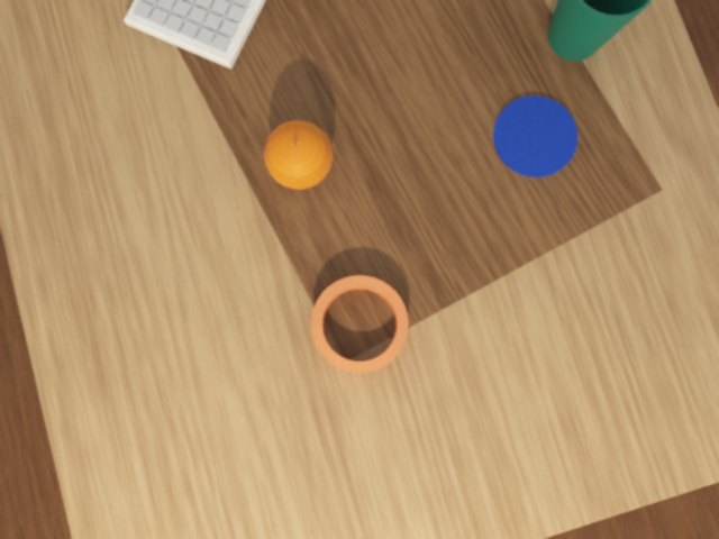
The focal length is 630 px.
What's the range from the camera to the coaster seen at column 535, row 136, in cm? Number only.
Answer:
68.2
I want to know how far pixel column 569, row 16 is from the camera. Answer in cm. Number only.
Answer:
62.3
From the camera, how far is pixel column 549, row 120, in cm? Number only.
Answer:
68.5
